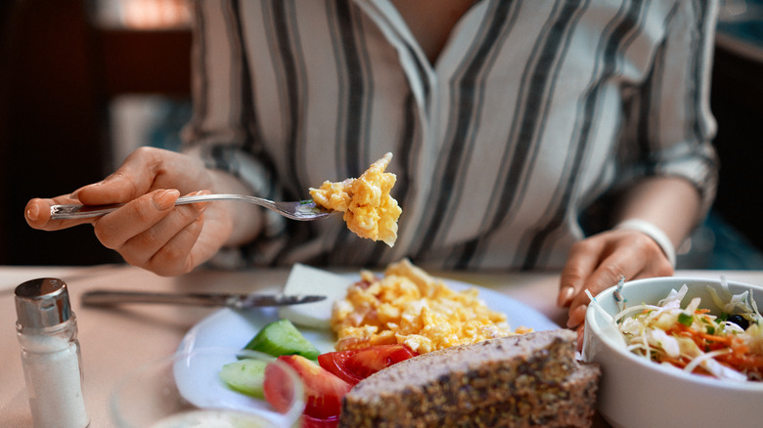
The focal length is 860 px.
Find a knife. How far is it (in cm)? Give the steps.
Location: (196, 298)
Edge pixels: (82, 298), (325, 298)
Size in the image = 325 - 82 = 243 px
Physical size ≈ 14.6 cm
Distance from the camera = focal length · physical size / size in the image = 860 · 14.6 / 243 = 51.7 cm
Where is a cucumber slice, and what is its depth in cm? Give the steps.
Location: (283, 341)
Edge pixels: (254, 336), (320, 352)
Size in the image = √((320 - 254)² + (352 - 336)²) = 68 px
Physical size ≈ 3.5 cm
Distance from the camera = focal length · physical size / size in the image = 860 · 3.5 / 68 = 44.3 cm
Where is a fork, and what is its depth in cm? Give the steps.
Location: (281, 208)
Edge pixels: (50, 208), (334, 212)
Size in the image = √((334 - 50)² + (212 - 208)²) = 284 px
Physical size ≈ 14.9 cm
Distance from the camera = focal length · physical size / size in the image = 860 · 14.9 / 284 = 45.1 cm
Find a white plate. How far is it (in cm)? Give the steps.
Location: (325, 340)
Edge pixels: (178, 349), (554, 322)
Size in the image = √((554 - 178)² + (349 - 322)²) = 377 px
Physical size ≈ 21.3 cm
Distance from the camera = focal length · physical size / size in the image = 860 · 21.3 / 377 = 48.6 cm
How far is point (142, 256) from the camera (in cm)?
44.1
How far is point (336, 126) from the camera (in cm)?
59.7
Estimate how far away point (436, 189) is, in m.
0.616
